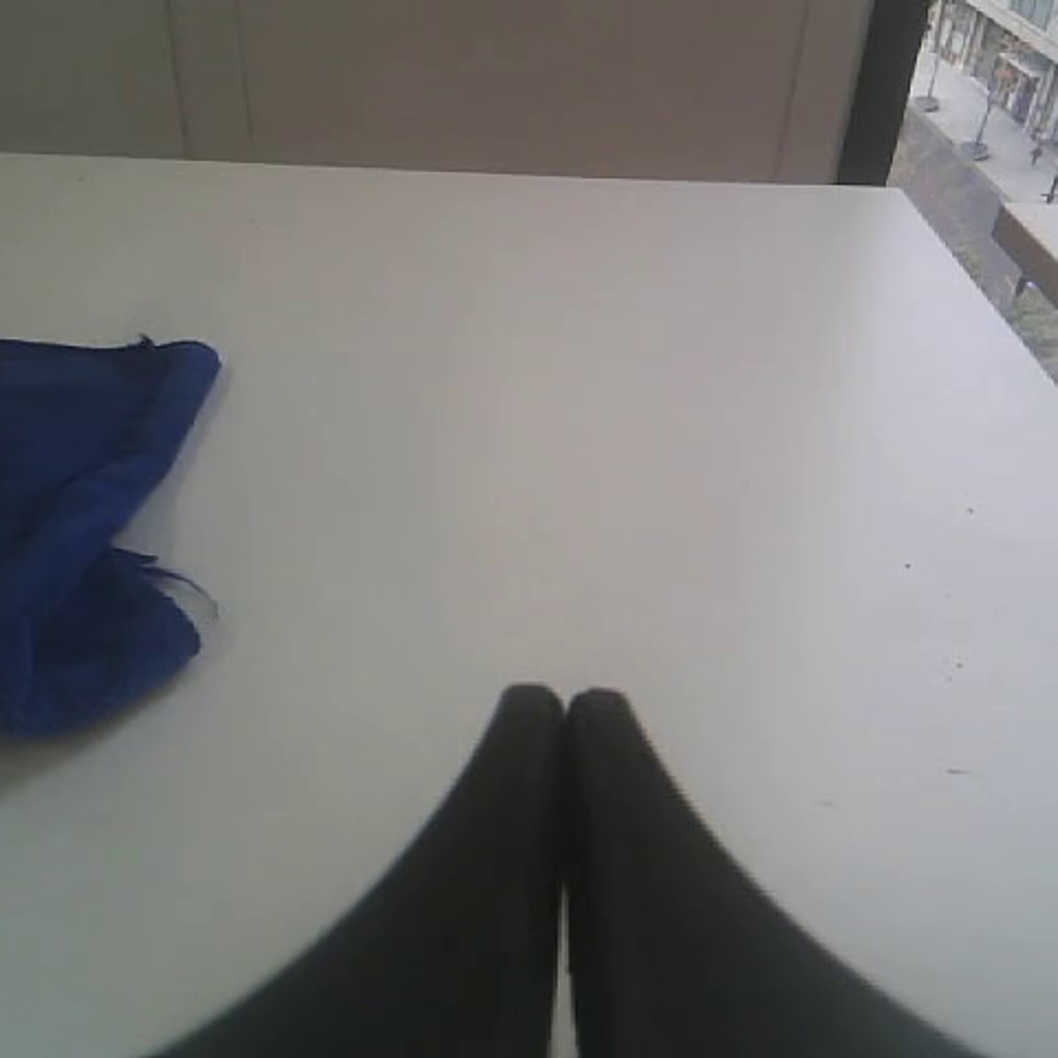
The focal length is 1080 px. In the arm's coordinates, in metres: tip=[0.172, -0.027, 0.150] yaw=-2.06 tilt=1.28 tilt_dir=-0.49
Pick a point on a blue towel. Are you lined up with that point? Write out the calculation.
Blue towel: pixel (14, 530)
Going straight down, the gripper lands: below the picture
Offset right in the picture: about -0.182 m
Offset up in the picture: about 0.215 m
Picture right, in the arm's axes = (cos(yaw), sin(yaw)) = (cos(-2.06), sin(-2.06)) = (-0.470, -0.883)
Picture up, in the arm's axes = (-sin(yaw), cos(yaw)) = (0.883, -0.470)
Move = offset right * picture right + offset up * picture up = -0.182 * (-0.470, -0.883) + 0.215 * (0.883, -0.470) = (0.275, 0.060) m
New position = tip + move = (0.172, -0.027) + (0.275, 0.060) = (0.447, 0.033) m
Distance to move = sqrt(0.275^2 + 0.060^2) = 0.281 m
Lined up (within 0.02 m)? 0.281 >= 0.02, so no
